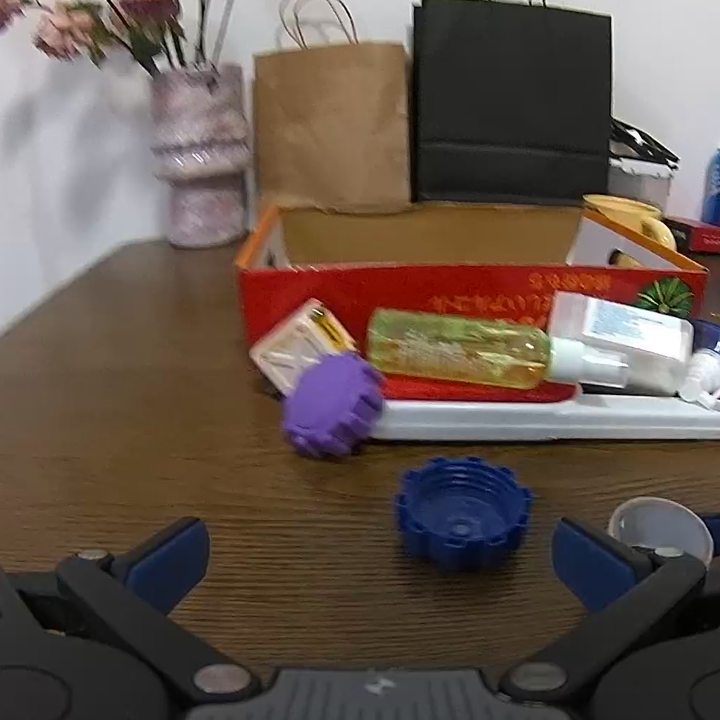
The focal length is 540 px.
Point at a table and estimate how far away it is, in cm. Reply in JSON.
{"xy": [95, 412], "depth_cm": 30.5}
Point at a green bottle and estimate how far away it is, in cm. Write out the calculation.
Location: (457, 346)
Opposite edges: (368, 337), (627, 369)
Span in pixels = sqrt((627 - 368)^2 + (369 - 337)^2) = 261 px
True span: about 13.0 cm
Distance = focal length * true span / span in pixels = 540 * 13.0 / 261 = 26.9 cm
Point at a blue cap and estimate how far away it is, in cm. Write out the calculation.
Location: (463, 512)
Opposite edges: (395, 513), (529, 513)
Span in pixels = 529 - 395 = 134 px
True span: about 5.3 cm
Distance = focal length * true span / span in pixels = 540 * 5.3 / 134 = 21.4 cm
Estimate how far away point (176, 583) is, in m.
0.116
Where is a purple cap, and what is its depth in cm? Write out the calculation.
Location: (334, 404)
Opposite edges: (302, 454), (364, 360)
Span in pixels = sqrt((364 - 302)^2 + (454 - 360)^2) = 113 px
True span: about 5.4 cm
Distance = focal length * true span / span in pixels = 540 * 5.4 / 113 = 25.8 cm
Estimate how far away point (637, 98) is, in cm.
67.3
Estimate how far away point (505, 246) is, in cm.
54.4
